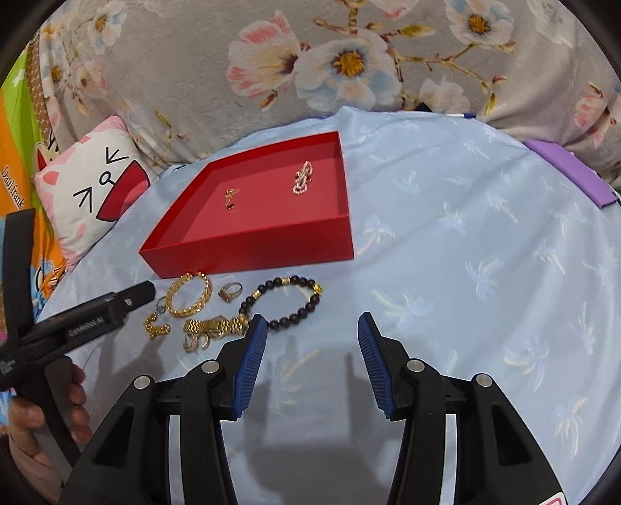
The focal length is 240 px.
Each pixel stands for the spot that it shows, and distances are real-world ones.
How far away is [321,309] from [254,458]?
0.411ft

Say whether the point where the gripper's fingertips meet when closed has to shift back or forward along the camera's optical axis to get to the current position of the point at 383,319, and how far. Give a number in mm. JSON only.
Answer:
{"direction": "forward", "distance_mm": 41}

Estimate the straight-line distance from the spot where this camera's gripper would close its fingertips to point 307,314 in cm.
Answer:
5.7

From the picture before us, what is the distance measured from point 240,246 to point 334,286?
0.091 m

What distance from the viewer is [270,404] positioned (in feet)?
0.462

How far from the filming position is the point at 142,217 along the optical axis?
0.431 meters

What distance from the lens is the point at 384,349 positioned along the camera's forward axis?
88mm

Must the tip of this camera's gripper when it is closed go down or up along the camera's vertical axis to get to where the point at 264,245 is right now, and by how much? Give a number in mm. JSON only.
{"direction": "up", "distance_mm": 50}

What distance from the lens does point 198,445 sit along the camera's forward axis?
1.69 inches

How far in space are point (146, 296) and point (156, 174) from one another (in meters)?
0.625

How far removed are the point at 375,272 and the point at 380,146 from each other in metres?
0.260

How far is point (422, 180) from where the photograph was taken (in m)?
0.287

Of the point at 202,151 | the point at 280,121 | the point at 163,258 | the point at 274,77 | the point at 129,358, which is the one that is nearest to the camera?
the point at 129,358

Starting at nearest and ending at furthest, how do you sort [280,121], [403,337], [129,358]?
1. [403,337]
2. [129,358]
3. [280,121]

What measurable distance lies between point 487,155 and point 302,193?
12.92 inches

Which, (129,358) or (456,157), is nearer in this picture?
(129,358)

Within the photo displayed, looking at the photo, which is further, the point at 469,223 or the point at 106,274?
the point at 106,274

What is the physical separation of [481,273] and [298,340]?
0.165m

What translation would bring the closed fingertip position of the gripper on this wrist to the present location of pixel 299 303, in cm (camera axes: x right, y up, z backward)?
(-1.1, 0.2, -6.9)

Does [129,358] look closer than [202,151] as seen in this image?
Yes

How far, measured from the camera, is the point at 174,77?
370 mm

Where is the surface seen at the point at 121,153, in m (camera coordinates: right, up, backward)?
(-0.519, 0.293, -0.450)

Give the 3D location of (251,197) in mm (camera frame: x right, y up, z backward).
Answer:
(-91, 97, -347)

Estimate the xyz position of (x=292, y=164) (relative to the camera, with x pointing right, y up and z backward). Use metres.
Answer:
(-0.033, 0.166, -0.391)

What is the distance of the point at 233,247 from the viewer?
214mm

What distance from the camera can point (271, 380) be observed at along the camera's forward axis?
0.153 m

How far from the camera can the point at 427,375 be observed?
0.069m
